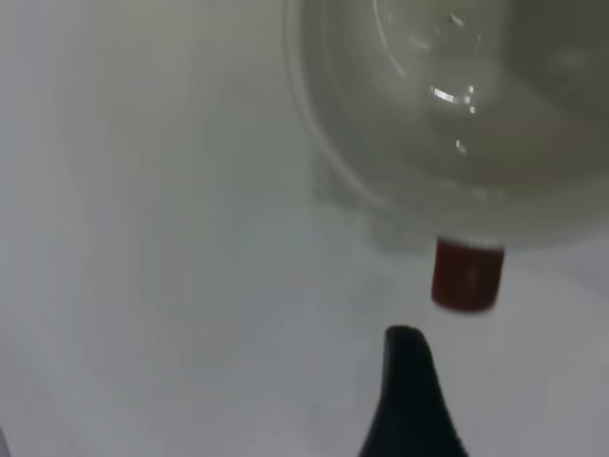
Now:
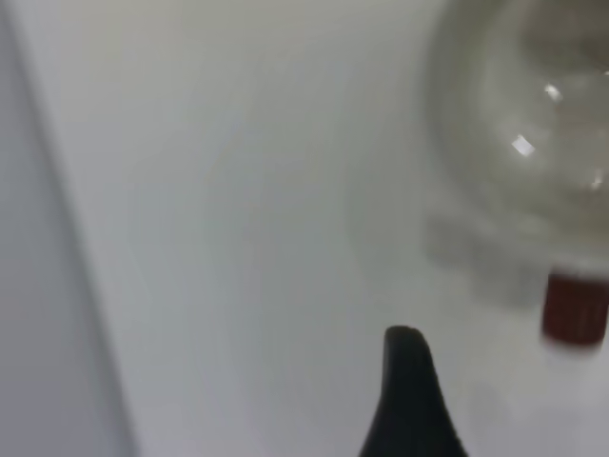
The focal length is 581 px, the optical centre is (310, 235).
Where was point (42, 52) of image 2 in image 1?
out of view
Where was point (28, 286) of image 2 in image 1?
out of view
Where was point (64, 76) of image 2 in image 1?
out of view
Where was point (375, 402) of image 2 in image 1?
on the gripper
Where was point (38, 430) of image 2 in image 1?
out of view
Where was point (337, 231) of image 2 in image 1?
out of view
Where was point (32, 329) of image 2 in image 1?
out of view
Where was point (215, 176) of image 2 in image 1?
out of view
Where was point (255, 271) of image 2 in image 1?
out of view
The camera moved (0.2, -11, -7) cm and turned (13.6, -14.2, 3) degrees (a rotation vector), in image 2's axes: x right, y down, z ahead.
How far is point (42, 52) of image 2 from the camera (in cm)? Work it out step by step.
In image 1: out of view, so can't triangulate
Depth by eye ≈ 32.7 cm
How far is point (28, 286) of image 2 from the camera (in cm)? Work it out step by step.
In image 1: out of view, so can't triangulate
Depth by eye ≈ 32.5 cm
